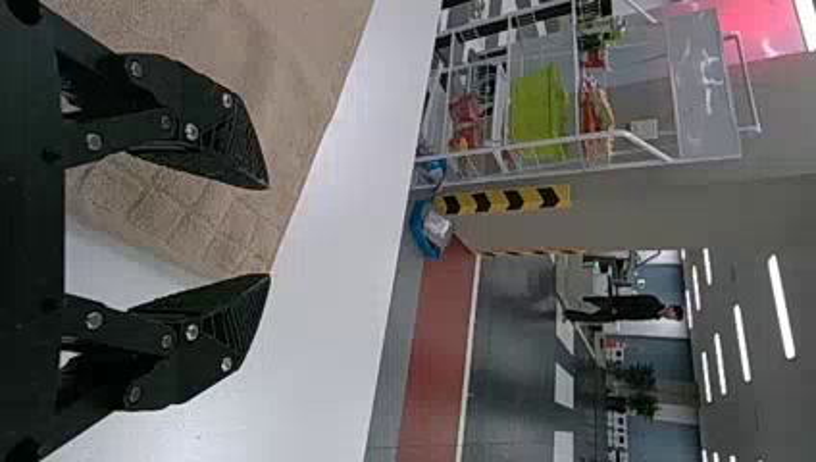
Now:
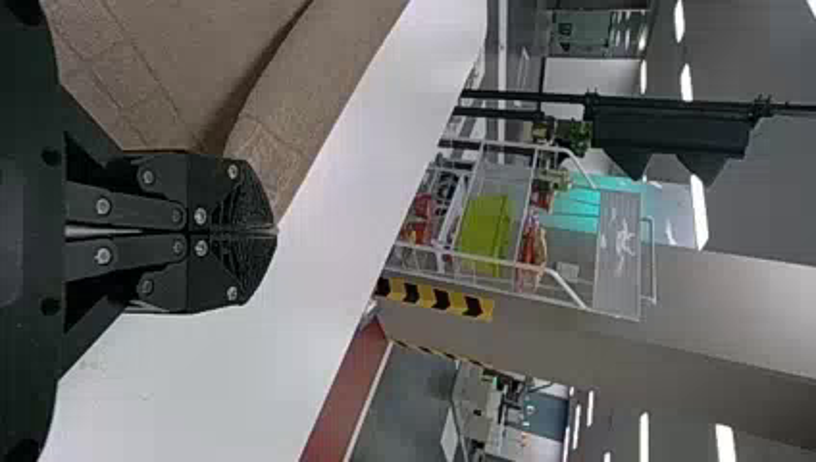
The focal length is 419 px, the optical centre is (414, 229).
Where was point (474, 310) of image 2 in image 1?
[550, 200]
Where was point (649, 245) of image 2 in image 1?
[740, 66]
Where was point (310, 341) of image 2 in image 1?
[346, 270]
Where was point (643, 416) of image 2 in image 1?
[771, 260]
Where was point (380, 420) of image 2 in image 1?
[489, 329]
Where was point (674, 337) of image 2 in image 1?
[792, 163]
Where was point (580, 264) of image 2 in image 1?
[657, 116]
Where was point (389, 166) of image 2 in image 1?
[380, 60]
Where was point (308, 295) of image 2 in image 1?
[324, 223]
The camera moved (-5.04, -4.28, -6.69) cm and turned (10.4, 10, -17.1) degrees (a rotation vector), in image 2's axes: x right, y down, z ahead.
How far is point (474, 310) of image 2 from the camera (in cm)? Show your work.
Match in image 1: (550, 200)
Lens distortion: small
With the camera's turn undone = (550, 200) rotated by (-10.4, -10, 17.1) degrees = (466, 305)
Shift in x = 466 - 474 = -8 px, too small to triangulate
Depth ~ 239.3 cm
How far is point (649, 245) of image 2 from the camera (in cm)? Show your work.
Match in image 1: (740, 66)
Lens distortion: small
With the camera's turn undone = (740, 66) rotated by (-10.4, -10, 17.1) degrees = (646, 238)
Shift in y = 238 - 245 = -7 px, too small to triangulate
Depth ~ 229.9 cm
